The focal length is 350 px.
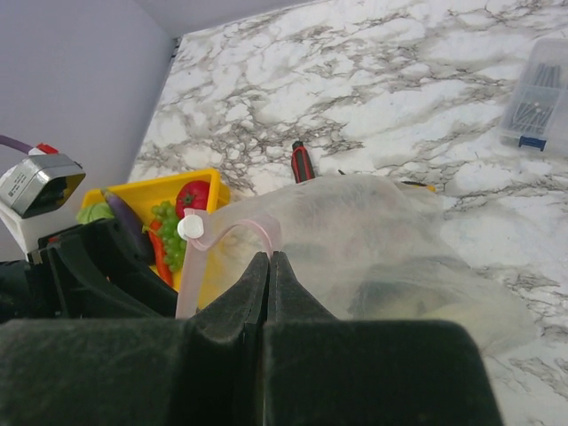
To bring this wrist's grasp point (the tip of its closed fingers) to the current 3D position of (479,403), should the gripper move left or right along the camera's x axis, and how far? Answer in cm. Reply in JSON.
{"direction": "right", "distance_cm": 2.3}

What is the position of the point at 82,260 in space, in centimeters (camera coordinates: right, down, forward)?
(-14.6, 3.3, 24.8)

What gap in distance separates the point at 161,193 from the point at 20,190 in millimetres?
476

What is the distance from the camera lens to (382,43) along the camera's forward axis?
1.960 ft

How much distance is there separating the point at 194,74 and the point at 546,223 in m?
0.75

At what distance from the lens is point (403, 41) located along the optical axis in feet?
1.90

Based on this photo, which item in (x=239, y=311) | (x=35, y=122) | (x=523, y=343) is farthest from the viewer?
(x=35, y=122)

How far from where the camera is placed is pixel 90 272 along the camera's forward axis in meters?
0.25

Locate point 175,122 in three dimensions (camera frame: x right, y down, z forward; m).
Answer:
(-0.255, -0.213, 0.796)

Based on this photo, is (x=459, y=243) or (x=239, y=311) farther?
(x=459, y=243)

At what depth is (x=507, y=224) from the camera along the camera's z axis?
1.389ft

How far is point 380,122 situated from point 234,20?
49.4 centimetres

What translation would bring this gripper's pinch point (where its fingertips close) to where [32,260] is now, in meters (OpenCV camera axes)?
(-0.172, 0.012, 0.092)

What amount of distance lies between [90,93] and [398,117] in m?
0.66

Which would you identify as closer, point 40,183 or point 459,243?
point 40,183

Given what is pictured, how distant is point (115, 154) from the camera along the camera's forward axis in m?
0.83

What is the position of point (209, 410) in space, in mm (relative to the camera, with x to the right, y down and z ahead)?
(-10, 26, 46)

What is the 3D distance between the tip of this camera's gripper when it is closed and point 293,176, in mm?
454

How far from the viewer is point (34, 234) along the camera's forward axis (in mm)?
247

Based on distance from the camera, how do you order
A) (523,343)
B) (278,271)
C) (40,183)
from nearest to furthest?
1. (278,271)
2. (40,183)
3. (523,343)

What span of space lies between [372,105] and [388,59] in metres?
0.09

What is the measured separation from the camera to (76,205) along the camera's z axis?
0.76 meters

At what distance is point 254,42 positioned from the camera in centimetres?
75.8

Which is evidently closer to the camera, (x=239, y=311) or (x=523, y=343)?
(x=239, y=311)

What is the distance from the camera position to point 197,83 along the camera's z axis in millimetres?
805

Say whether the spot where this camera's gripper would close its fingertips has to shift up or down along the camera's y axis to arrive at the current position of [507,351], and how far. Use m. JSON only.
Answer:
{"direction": "down", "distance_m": 0.133}

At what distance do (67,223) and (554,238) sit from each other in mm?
499
